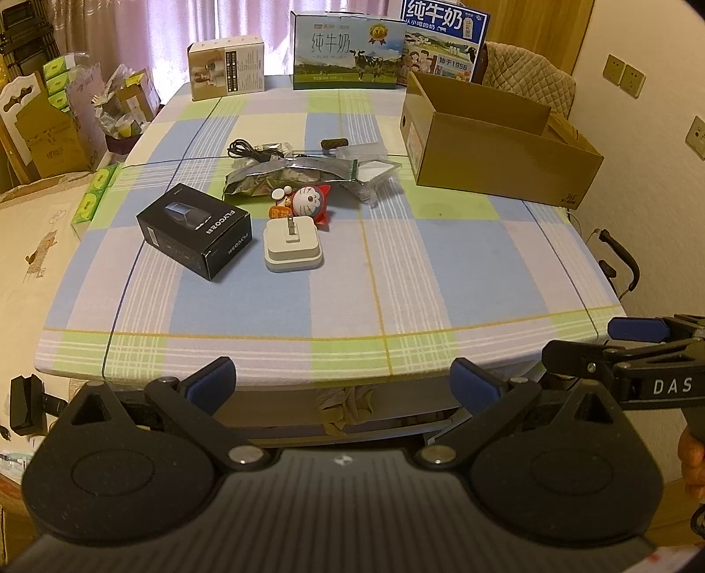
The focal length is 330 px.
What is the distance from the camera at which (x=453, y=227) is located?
419 millimetres

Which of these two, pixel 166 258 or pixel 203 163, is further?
pixel 203 163

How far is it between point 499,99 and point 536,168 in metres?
0.217

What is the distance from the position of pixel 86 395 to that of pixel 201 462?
0.048 metres

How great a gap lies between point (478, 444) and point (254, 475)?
4.7 centimetres

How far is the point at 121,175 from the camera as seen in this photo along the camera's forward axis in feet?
1.509

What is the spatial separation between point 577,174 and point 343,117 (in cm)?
47.1

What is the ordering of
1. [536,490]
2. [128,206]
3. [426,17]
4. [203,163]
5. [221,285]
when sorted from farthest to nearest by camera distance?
1. [426,17]
2. [203,163]
3. [128,206]
4. [221,285]
5. [536,490]

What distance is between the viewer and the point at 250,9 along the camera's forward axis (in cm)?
91.6

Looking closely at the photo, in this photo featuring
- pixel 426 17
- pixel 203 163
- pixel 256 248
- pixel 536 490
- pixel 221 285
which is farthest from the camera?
pixel 426 17

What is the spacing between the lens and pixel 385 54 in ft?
2.389

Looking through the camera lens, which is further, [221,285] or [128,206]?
[128,206]

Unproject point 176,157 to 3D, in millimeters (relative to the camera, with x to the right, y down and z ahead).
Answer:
(-298, -218, 499)

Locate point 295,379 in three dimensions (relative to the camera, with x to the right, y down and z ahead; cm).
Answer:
(-4.3, 8.5, 27.5)

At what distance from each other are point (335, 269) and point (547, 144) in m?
0.377

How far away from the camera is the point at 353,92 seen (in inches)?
28.87

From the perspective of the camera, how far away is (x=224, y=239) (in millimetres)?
321

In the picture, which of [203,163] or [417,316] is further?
[203,163]

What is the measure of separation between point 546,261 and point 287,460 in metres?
0.461

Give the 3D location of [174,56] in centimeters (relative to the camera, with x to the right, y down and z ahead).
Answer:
(-78.4, -102.8, 109.5)

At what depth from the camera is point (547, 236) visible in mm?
437

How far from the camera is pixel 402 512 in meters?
0.044

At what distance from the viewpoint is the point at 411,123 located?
1.684 feet
